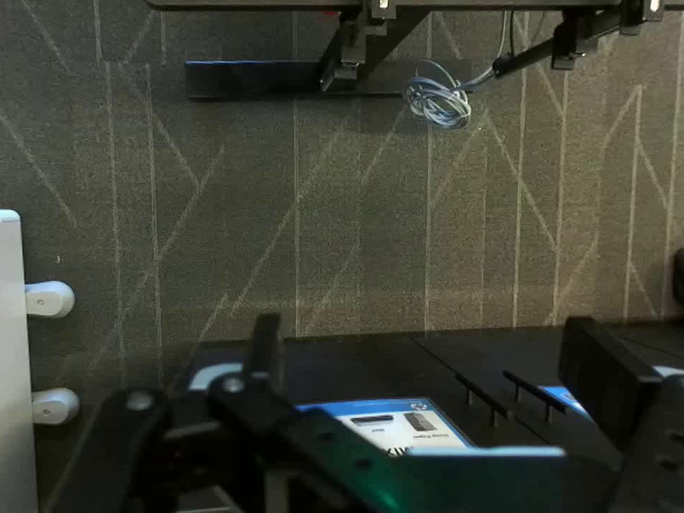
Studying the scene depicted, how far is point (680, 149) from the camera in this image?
134.7 centimetres

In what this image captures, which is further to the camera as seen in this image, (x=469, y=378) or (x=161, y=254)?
(x=161, y=254)

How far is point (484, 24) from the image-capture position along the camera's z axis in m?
1.20

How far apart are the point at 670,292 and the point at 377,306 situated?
30.88 inches

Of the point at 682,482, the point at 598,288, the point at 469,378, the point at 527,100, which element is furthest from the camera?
the point at 598,288

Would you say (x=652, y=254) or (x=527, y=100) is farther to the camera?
(x=652, y=254)

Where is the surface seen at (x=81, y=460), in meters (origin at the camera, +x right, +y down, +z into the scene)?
(-0.045, 0.035, 0.088)

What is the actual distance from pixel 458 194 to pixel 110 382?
89.9 cm

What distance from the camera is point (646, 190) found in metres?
1.34

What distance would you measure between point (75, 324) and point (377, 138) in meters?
0.78

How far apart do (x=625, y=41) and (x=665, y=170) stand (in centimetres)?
33.4

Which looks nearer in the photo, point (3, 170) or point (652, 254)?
point (3, 170)

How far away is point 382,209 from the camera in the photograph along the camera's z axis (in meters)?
1.22

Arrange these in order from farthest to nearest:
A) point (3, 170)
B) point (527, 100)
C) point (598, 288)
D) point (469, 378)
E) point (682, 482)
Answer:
1. point (598, 288)
2. point (527, 100)
3. point (3, 170)
4. point (469, 378)
5. point (682, 482)

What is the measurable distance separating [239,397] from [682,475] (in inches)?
3.11

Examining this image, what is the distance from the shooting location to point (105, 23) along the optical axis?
3.482ft

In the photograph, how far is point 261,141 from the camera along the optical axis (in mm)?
1144

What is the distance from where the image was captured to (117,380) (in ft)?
3.71

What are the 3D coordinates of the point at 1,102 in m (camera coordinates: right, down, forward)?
(-0.689, -0.312, 1.036)

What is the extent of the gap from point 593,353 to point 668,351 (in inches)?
44.15

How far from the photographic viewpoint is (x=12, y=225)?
3.261ft

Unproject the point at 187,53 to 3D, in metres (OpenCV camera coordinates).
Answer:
(-0.327, -0.429, 1.097)

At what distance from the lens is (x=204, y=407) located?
0.364 ft
